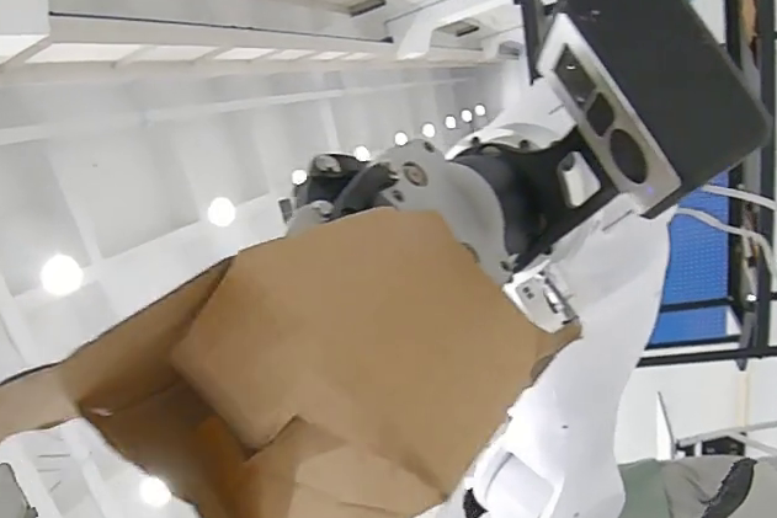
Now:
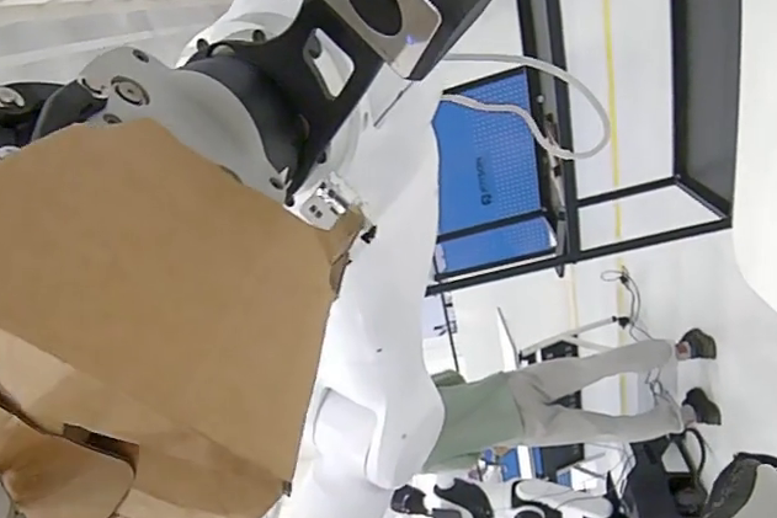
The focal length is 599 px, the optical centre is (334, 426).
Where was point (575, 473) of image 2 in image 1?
out of view
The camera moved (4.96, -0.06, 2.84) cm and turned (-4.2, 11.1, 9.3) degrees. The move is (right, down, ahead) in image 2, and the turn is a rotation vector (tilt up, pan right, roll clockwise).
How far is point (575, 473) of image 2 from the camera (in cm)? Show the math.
In image 1: out of view, so can't triangulate
Estimated depth ≈ 300.3 cm
